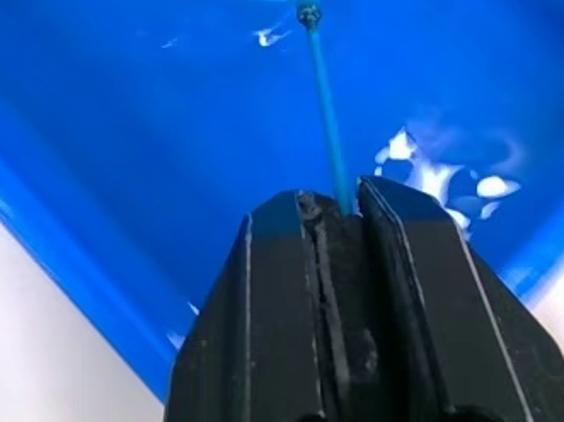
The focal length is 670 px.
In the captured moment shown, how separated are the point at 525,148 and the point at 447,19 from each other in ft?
0.161

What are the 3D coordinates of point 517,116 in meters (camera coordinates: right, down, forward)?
(0.074, -0.030, 0.209)

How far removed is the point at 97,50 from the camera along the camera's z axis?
225mm

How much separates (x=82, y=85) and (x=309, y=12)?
9.4cm

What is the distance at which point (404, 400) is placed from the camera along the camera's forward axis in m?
0.062

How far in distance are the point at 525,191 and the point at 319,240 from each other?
0.146 m

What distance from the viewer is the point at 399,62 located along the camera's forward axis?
213 millimetres

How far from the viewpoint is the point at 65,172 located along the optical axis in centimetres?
21.6

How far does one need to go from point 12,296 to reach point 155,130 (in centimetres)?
7.2

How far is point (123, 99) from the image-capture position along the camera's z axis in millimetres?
221

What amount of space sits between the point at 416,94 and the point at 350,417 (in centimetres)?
16.5

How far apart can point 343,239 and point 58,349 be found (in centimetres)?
16.6

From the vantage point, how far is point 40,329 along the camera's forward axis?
0.218 metres

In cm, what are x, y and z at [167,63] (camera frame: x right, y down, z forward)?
(-3.8, -4.9, 22.2)

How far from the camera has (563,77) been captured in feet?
0.689

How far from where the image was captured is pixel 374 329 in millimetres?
66

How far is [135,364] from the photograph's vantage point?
0.160 metres

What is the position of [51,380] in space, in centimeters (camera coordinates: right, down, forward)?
(-7.4, 5.4, 21.8)
